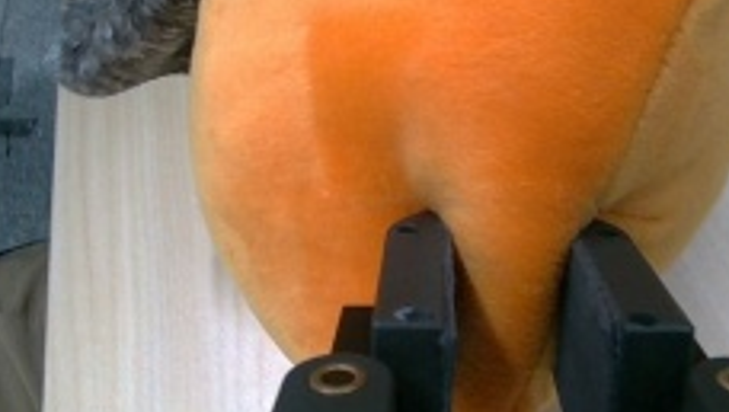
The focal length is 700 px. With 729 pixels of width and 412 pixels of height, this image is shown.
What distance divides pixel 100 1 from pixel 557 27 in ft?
0.414

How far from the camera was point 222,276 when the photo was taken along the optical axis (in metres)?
0.216

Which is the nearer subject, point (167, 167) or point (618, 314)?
point (618, 314)

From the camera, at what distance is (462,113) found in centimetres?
8.4

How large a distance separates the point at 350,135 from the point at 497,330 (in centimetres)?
3.3

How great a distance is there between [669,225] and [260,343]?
125mm

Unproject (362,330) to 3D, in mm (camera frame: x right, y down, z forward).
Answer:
(0, 15, 87)

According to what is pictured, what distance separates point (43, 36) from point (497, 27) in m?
1.558

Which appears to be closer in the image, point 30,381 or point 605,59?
point 605,59

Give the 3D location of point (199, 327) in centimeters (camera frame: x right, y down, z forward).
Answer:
(-4.7, 3.5, 20.7)

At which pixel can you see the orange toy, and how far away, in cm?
(474,39), 8.1 cm

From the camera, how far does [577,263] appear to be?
0.283ft

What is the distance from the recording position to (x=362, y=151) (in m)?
0.094

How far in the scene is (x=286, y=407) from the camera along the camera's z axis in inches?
2.54

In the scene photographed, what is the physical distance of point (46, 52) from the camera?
1.429 meters

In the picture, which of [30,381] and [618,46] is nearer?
[618,46]

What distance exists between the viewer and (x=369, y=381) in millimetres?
68

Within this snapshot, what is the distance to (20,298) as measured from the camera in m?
0.338
